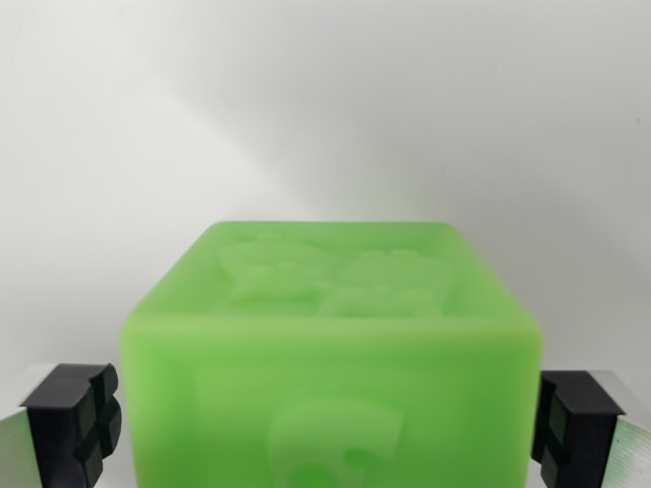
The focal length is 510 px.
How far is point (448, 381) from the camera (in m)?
0.070
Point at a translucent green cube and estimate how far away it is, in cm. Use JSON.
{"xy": [323, 355], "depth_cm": 6.8}
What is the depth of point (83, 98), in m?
0.108
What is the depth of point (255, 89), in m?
0.107
